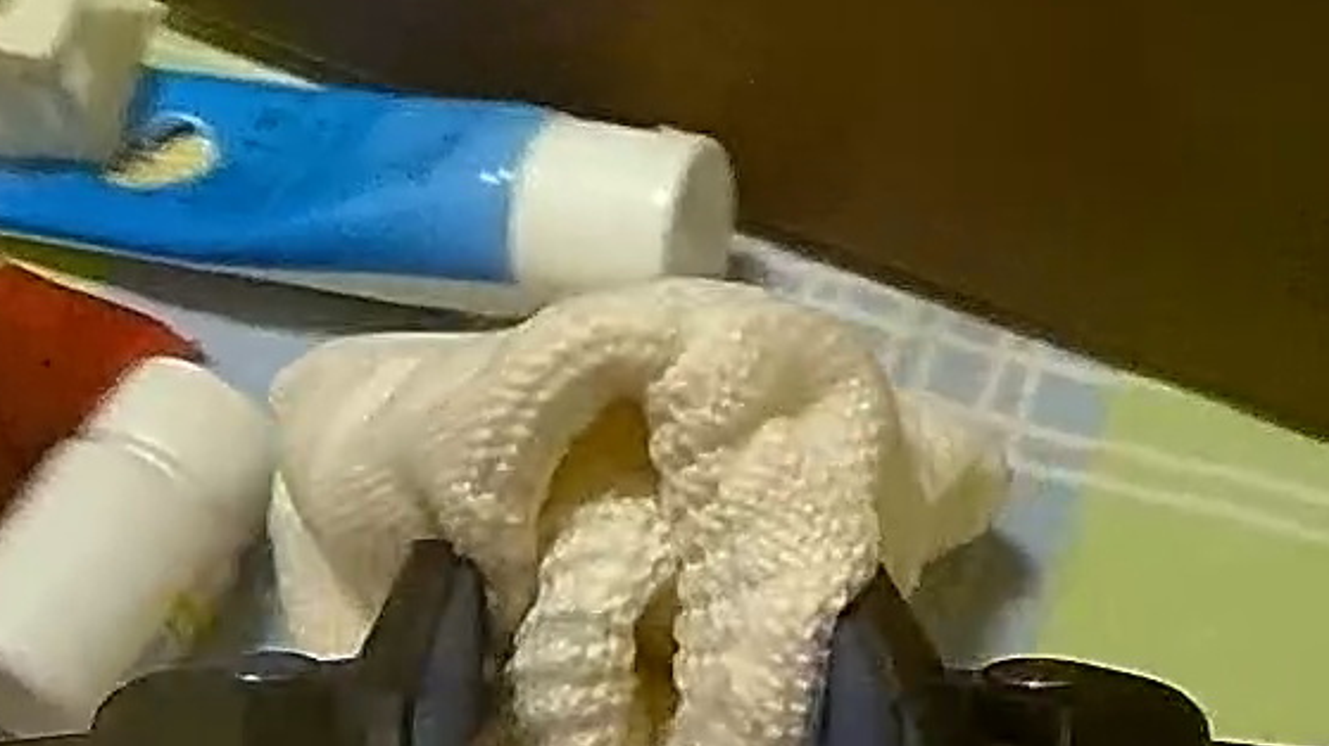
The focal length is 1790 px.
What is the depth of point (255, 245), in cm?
24.7
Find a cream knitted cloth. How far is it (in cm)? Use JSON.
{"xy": [669, 471], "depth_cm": 13.6}
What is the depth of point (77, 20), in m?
0.262
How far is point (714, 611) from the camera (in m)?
0.130
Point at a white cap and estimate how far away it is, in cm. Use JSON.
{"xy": [141, 514], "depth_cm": 19.7}
